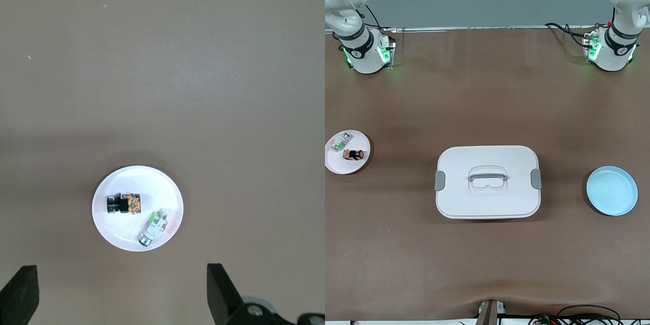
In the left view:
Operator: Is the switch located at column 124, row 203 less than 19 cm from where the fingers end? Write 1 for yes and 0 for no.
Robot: 0
